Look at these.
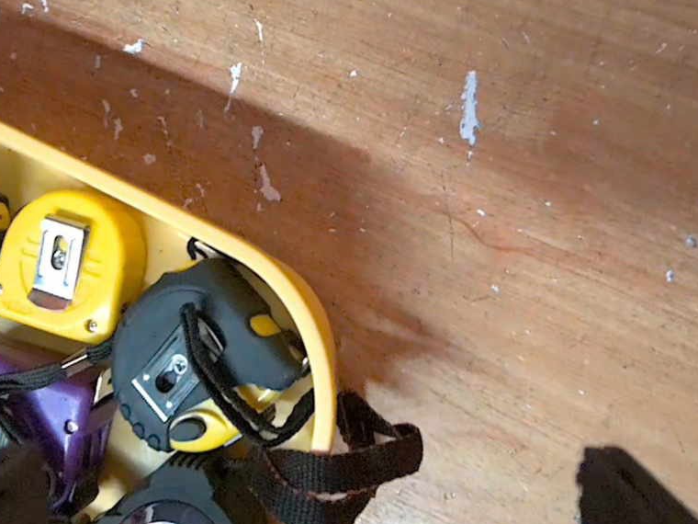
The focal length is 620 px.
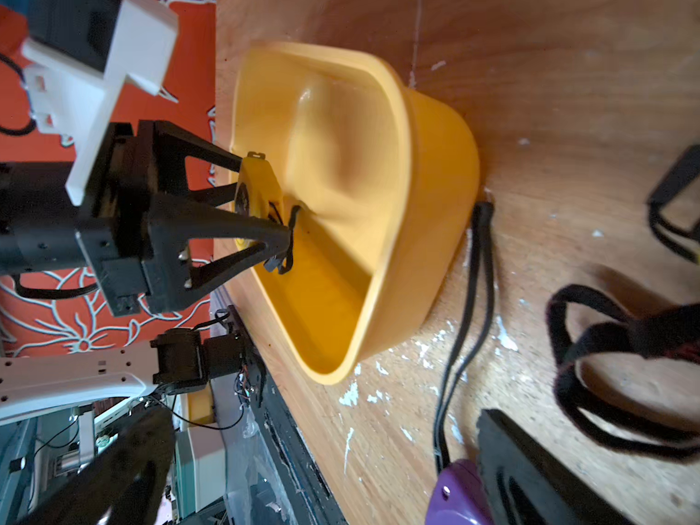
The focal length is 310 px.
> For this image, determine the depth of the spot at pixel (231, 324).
57.1 cm
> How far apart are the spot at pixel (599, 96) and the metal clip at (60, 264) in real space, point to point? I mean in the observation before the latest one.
22.0 cm
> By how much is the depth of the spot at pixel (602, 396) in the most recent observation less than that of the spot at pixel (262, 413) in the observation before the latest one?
9.8 cm
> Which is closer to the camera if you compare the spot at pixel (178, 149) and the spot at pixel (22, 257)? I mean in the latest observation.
the spot at pixel (22, 257)
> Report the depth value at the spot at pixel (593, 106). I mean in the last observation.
12.3 cm
